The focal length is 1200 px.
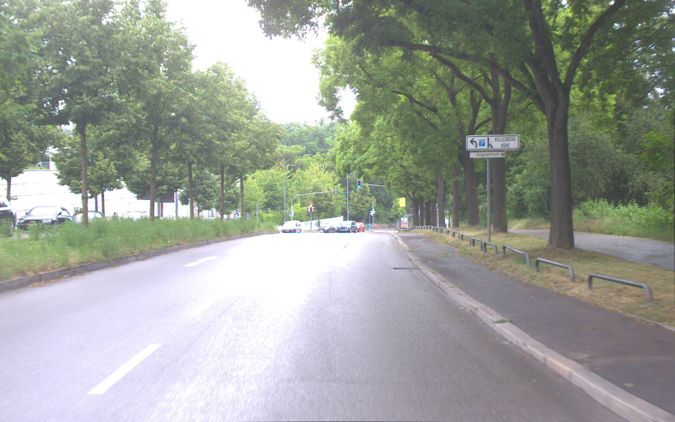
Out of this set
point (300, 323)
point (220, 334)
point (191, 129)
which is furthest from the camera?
point (191, 129)

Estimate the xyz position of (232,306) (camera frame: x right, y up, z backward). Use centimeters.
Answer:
(-138, -133, -1618)

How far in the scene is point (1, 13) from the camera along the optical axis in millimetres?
21526

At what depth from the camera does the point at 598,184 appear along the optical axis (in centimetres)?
5327

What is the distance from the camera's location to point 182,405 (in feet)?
28.5

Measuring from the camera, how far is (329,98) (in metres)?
45.4

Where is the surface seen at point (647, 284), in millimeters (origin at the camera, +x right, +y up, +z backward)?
(4217, -1041, -16294)

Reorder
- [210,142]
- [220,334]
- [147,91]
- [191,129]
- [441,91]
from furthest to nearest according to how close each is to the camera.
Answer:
[441,91] > [210,142] > [191,129] > [147,91] > [220,334]

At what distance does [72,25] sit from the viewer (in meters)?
28.5

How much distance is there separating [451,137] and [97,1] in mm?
23096

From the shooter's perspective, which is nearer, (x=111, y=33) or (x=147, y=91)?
(x=111, y=33)

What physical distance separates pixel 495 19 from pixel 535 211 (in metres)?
55.7

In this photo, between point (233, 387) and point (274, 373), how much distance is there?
0.84 meters

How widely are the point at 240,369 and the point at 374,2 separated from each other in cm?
1352

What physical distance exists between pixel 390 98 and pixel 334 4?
14230 mm

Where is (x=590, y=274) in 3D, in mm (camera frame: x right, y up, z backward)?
(3890, -1027, -18384)

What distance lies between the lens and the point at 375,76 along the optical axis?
46691 mm

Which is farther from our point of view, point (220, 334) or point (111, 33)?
point (111, 33)

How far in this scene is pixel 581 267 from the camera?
20784 millimetres

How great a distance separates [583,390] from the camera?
9.56 metres

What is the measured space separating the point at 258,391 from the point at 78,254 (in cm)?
1504

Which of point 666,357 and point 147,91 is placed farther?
point 147,91

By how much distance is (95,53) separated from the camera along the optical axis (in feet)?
92.6
